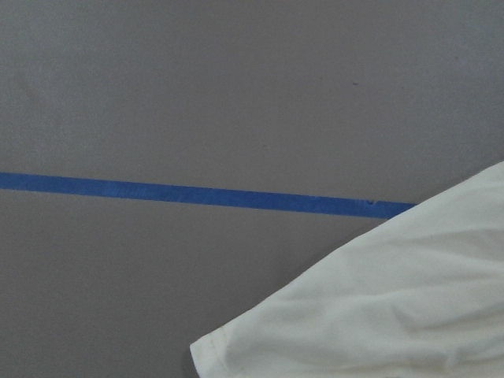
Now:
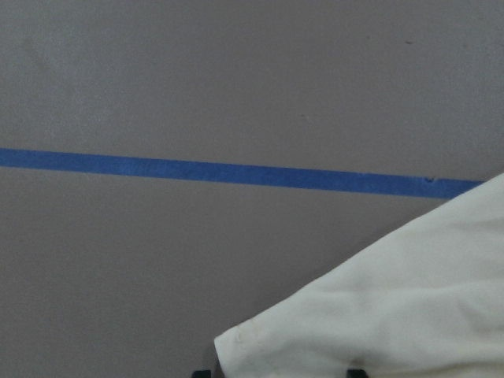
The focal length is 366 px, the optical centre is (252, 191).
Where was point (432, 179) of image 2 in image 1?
[373, 202]
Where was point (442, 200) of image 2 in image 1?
[381, 220]
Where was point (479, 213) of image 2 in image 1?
[409, 231]
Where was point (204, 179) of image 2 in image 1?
[178, 200]
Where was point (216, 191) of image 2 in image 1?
[189, 211]
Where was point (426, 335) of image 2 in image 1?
[363, 333]
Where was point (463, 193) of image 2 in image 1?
[398, 214]
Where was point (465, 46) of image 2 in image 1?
[403, 87]
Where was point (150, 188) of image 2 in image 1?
[130, 208]
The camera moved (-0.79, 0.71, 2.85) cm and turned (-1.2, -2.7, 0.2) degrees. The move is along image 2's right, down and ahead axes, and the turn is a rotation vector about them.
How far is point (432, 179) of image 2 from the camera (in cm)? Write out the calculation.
Same point in image 1: (373, 202)
Lens distortion: small
Without the rotation = (373, 202) rotated by (1.2, 2.7, -0.2) degrees = (392, 194)
Parallax in x = 392 - 432 = -40 px
Pixels from centre = 392 - 252 = 140 px
Depth = (focal length * move right - pixels from centre * move ahead) / parallax = (366 * (-0.79) - 140 * 2.85) / (-40) = (-289.14 - 399) / (-40) = -688.14 / (-40) = 17.2 cm
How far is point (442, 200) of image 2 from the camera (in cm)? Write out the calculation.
Same point in image 1: (381, 220)
Lens distortion: small
Without the rotation = (381, 220) rotated by (1.2, 2.7, -0.2) degrees = (401, 212)
Parallax in x = 401 - 442 = -41 px
Pixels from centre = 401 - 252 = 149 px
Depth = (focal length * move right - pixels from centre * move ahead) / parallax = (366 * (-0.79) - 149 * 2.85) / (-41) = (-289.14 - 424.65) / (-41) = -713.79 / (-41) = 17.4 cm
